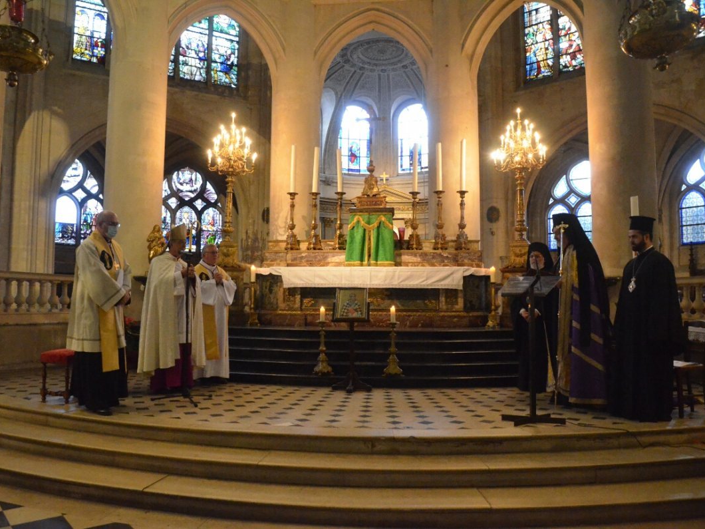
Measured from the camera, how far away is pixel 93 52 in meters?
16.5

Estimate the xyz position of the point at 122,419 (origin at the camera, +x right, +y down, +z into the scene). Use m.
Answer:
(-2.09, 1.40, 5.03)

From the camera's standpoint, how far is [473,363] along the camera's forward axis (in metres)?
7.81

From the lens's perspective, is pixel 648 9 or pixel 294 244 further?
pixel 294 244

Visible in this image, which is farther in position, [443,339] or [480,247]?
[480,247]

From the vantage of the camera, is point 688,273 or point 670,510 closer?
point 670,510

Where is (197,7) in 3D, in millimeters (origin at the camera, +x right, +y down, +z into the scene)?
(-3409, -5658, 12265)

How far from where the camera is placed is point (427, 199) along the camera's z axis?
822 inches

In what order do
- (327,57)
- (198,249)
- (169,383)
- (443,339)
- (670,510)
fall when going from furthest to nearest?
(198,249) > (327,57) > (443,339) > (169,383) > (670,510)

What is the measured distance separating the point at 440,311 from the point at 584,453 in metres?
5.13

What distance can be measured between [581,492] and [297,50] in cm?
1197

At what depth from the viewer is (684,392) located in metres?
6.92

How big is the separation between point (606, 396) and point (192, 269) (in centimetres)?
459

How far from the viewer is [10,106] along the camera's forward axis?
14568mm

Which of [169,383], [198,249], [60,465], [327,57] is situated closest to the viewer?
[60,465]

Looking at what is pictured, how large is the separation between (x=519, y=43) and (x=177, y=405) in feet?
55.8

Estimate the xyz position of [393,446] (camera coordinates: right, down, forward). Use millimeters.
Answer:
(323, 1440, 4419)

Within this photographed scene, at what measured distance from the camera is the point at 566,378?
5719mm

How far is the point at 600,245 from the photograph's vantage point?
9.39m

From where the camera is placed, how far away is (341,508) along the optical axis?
3.65 metres

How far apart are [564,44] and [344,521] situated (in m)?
17.7

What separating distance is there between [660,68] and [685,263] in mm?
13924

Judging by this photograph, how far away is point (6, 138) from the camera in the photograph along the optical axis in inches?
571
